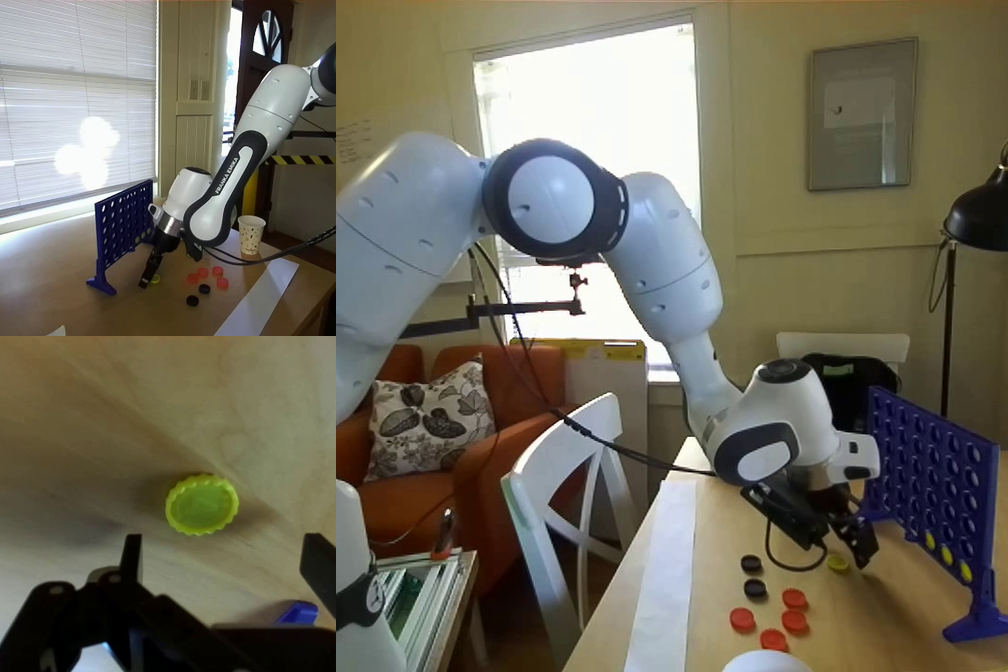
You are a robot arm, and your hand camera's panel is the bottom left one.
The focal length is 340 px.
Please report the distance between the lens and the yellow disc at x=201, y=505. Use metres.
0.150

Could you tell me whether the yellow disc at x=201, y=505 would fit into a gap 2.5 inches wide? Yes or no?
Yes.

